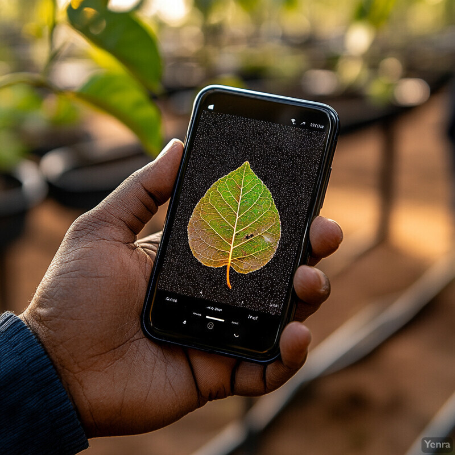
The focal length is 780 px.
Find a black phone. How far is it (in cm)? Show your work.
Pixel: (239, 222)
Endpoints: (203, 349), (276, 96)
Size in the image = √((276 − 203)² + (349 − 96)²) = 263 px
Actual size ≈ 14.0 cm
Depth = focal length × actual size / size in the image = 780 × 14.0 / 263 = 41.5 cm
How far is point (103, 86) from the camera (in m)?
0.38
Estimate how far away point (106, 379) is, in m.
0.38
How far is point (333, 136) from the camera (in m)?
0.41
